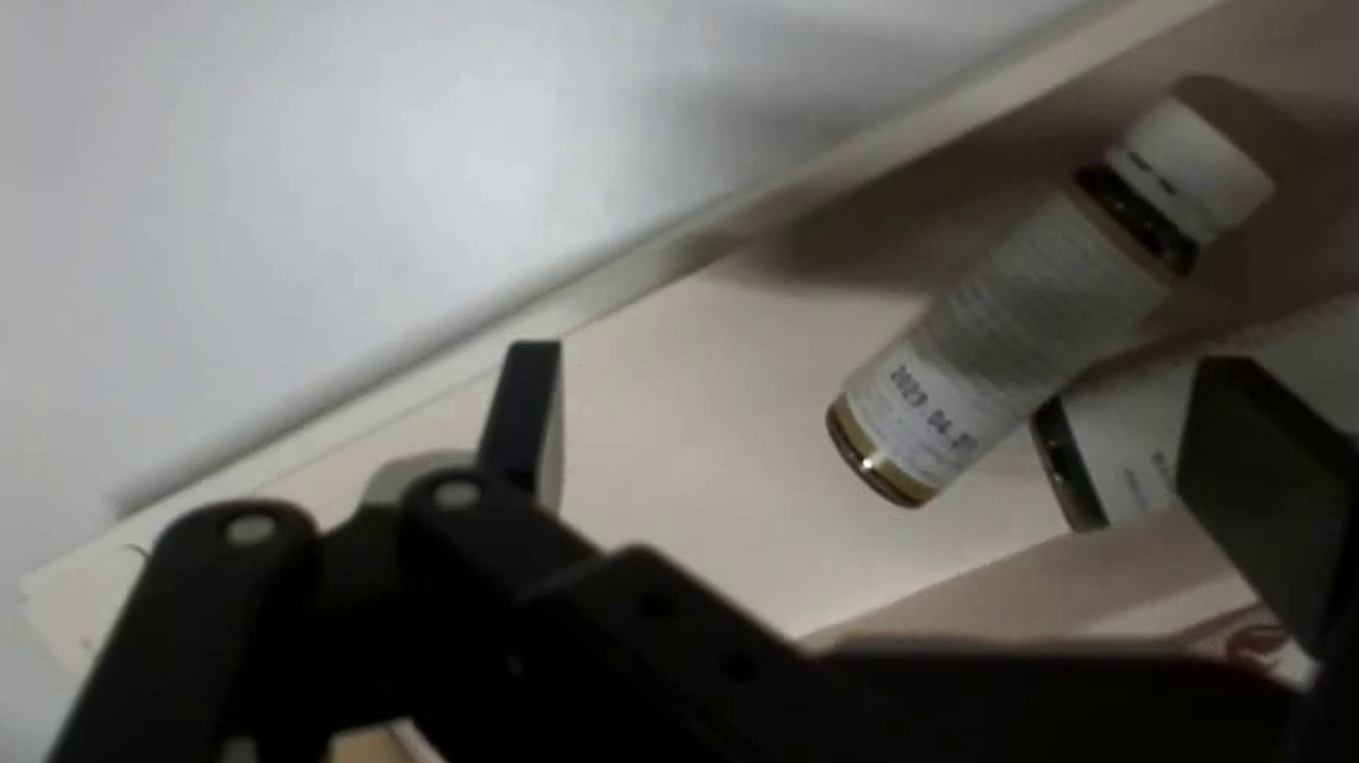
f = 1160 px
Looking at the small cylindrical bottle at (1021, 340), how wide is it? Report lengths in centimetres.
2.6
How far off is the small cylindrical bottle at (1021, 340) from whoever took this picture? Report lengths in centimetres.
18.8
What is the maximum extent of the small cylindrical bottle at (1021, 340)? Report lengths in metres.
0.090
